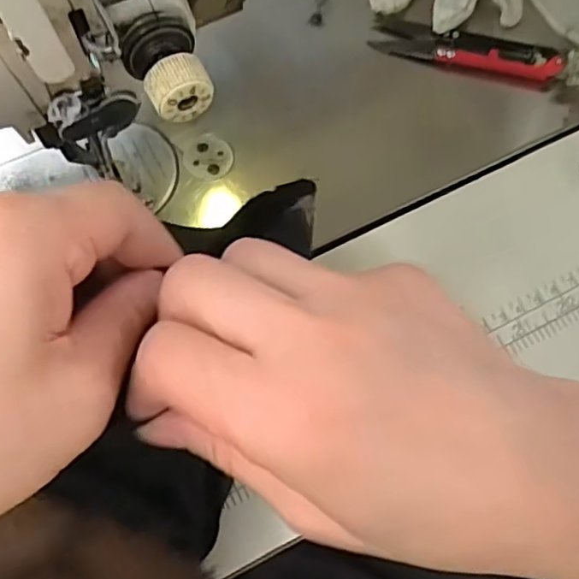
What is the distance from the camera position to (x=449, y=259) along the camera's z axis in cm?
32.1

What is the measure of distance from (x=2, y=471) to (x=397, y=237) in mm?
229

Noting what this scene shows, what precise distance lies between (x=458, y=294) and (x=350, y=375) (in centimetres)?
17.6

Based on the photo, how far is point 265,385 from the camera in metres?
0.156

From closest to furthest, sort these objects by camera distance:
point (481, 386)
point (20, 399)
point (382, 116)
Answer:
point (20, 399), point (481, 386), point (382, 116)

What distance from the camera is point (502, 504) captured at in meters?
0.155

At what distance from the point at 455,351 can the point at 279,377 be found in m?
0.049

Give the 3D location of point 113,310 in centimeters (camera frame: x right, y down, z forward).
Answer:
(-5.2, 0.6, 18.8)

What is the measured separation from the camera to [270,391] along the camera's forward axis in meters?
0.155

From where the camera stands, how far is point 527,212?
0.327 meters

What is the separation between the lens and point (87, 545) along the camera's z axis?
0.182 metres

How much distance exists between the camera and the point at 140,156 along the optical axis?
0.339 metres

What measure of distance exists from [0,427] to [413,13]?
338 millimetres

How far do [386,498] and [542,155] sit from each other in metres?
0.247

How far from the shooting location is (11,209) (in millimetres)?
150

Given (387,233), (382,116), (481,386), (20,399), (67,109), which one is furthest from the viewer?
(382,116)

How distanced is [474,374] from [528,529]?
41 millimetres

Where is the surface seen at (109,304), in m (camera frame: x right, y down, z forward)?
(-0.054, 0.004, 0.189)

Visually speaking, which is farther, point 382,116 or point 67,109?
point 382,116

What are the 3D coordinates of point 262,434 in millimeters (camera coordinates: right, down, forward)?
(-6, 35, 152)

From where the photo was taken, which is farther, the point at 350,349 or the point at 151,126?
the point at 151,126

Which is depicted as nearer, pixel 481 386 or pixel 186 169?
pixel 481 386

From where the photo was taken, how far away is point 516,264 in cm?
31.8
